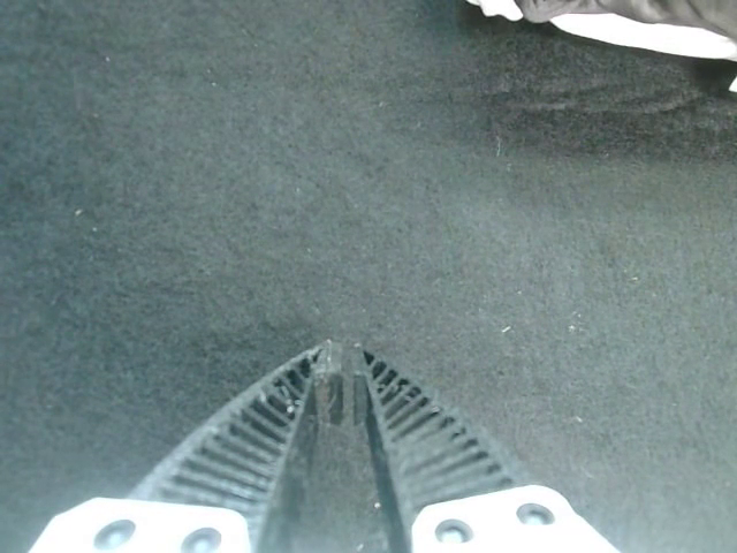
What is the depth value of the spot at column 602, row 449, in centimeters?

about 15.5cm

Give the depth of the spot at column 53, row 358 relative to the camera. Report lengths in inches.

about 5.6in

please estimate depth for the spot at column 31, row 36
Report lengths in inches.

about 6.4in

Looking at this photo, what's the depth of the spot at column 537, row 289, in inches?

about 6.5in

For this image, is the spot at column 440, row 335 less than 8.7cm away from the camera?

no

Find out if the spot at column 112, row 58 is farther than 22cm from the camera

no

